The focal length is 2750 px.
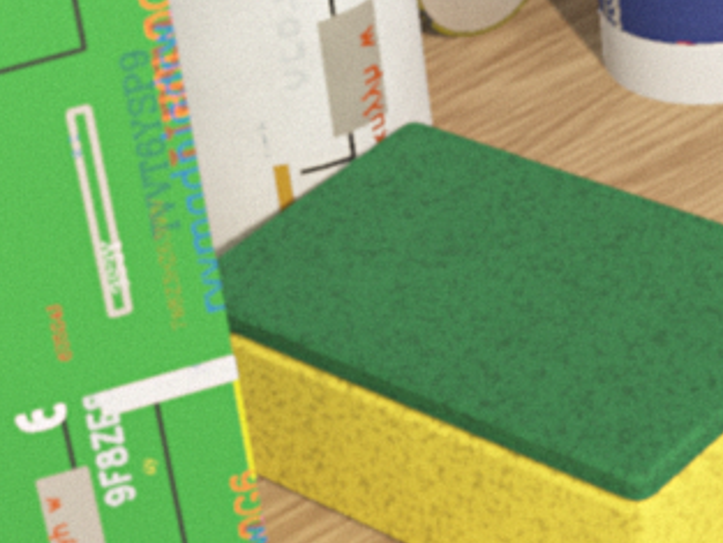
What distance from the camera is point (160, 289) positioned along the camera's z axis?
36.5 cm

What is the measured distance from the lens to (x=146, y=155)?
354mm

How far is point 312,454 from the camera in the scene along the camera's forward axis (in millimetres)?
509

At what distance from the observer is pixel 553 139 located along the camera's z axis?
615mm

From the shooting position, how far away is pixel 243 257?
20.38 inches

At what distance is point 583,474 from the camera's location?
0.458 metres

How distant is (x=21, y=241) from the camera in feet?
1.164

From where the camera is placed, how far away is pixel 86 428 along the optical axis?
14.69 inches

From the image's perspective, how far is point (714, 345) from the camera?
47.8 centimetres
